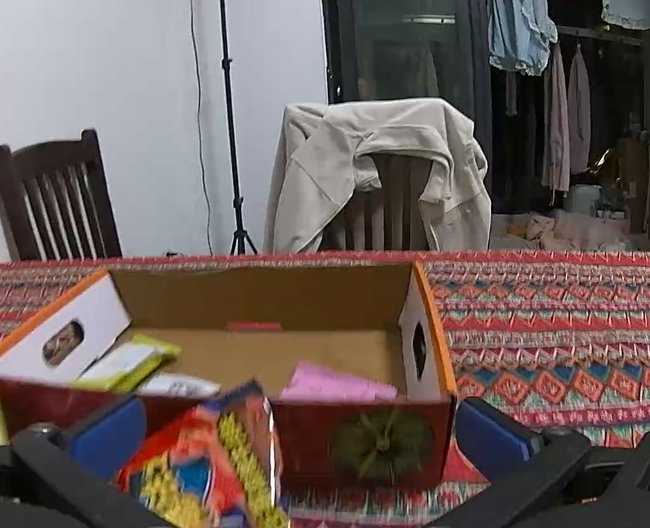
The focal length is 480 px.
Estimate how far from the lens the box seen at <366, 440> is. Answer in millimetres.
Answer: 247
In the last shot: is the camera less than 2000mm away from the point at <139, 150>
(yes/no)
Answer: Yes.
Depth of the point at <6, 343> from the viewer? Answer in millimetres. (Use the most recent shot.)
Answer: 312
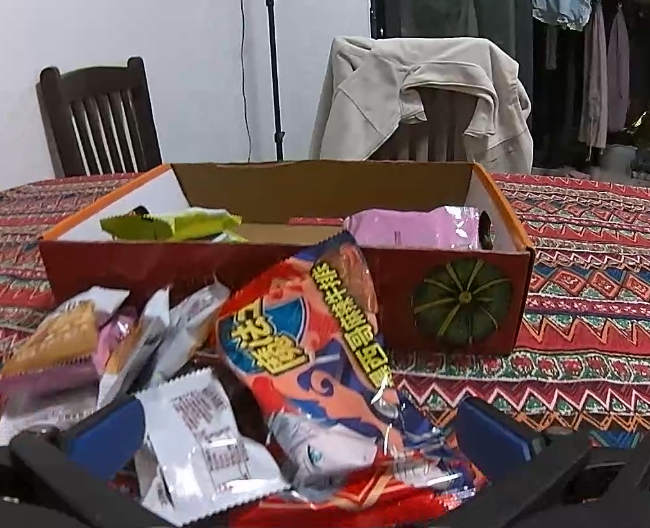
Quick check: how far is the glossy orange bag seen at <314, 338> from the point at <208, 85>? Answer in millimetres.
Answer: 1569
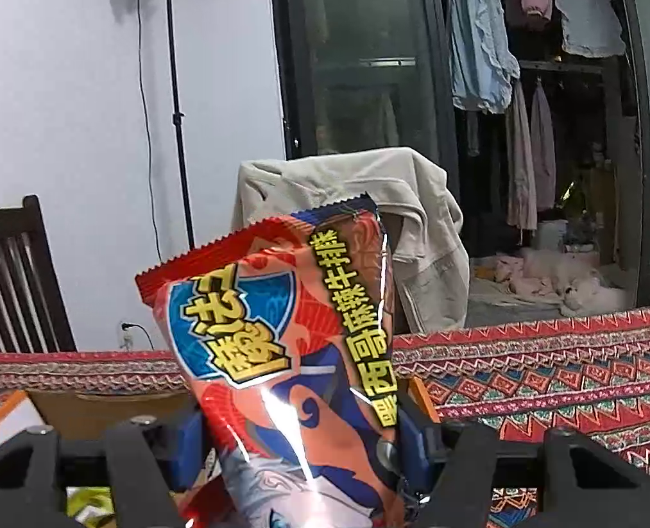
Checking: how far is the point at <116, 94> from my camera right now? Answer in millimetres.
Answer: 1506
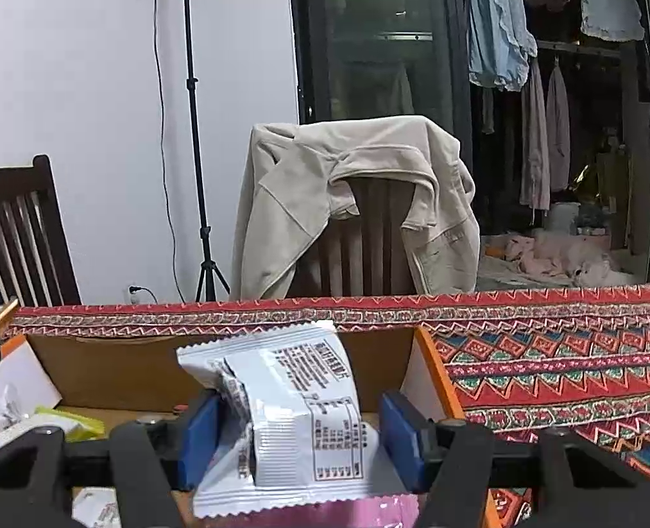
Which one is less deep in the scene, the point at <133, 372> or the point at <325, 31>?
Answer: point at <133, 372>
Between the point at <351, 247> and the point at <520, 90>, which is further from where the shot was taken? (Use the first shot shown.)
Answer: point at <520, 90>
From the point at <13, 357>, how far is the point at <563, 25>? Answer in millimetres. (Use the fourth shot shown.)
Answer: 3193
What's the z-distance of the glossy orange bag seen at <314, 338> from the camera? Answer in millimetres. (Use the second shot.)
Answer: 227
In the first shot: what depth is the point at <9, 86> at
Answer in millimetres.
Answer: 855
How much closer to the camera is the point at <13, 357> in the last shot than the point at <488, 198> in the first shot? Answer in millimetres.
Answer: 862
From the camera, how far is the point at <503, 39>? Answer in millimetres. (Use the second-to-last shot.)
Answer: 2231
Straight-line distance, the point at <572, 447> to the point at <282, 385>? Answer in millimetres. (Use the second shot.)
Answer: 145
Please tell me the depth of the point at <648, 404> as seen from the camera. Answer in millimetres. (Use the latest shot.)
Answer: 313
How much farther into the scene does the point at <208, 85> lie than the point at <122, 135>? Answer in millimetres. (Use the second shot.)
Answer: 459
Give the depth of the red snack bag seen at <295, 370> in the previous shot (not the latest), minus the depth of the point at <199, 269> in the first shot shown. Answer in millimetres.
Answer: -343
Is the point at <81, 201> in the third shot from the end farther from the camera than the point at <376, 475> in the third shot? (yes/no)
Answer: Yes.
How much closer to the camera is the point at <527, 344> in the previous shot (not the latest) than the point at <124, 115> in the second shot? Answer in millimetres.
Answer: 609
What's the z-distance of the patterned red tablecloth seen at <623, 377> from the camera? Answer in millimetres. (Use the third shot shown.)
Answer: 421
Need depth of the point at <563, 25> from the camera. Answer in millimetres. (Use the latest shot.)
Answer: 2458
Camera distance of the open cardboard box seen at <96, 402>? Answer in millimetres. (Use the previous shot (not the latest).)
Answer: 342
